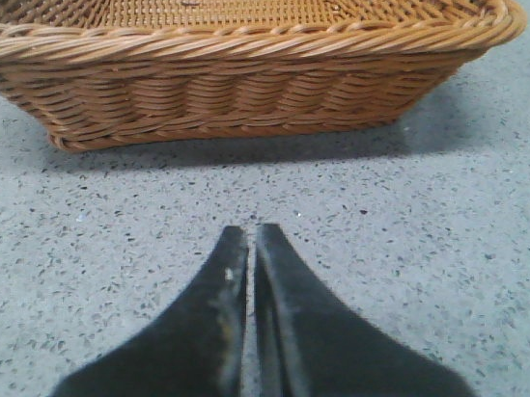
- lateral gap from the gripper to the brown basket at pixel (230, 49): 0.6 centimeters left.
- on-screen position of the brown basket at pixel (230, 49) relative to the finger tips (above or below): Above.
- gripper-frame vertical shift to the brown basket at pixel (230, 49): 4.4 centimeters up.
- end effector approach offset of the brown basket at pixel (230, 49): 7.6 centimeters.
